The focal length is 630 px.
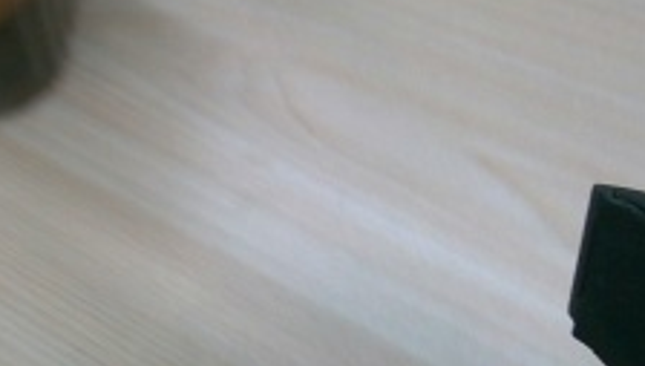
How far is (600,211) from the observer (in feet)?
0.284

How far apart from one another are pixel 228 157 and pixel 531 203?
0.097m

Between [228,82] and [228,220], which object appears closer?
[228,220]

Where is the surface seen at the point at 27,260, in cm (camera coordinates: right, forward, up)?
(-8.8, 17.7, -2.4)

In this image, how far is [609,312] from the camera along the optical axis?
0.087m

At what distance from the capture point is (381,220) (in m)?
0.201

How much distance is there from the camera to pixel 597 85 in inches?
9.48

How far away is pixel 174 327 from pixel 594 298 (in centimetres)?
11.7

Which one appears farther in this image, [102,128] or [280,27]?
[280,27]

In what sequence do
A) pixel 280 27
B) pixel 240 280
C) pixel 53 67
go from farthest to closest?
1. pixel 280 27
2. pixel 53 67
3. pixel 240 280

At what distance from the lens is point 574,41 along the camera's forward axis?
0.250 metres

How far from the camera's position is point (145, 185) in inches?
7.67

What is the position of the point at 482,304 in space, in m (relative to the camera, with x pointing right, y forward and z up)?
(0.045, 0.192, -0.035)

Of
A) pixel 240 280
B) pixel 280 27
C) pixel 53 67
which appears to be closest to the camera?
pixel 240 280

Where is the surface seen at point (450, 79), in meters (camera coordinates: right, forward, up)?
(0.044, 0.234, 0.037)

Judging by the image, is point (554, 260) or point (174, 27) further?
point (174, 27)

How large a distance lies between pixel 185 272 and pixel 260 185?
1.47 inches

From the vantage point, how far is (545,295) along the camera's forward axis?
197mm

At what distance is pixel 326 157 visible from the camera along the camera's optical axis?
0.210m

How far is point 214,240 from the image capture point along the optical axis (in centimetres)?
18.9

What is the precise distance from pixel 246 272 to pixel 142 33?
0.103 m

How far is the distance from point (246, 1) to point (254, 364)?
0.139 meters

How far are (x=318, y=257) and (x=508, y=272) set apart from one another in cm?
5.6
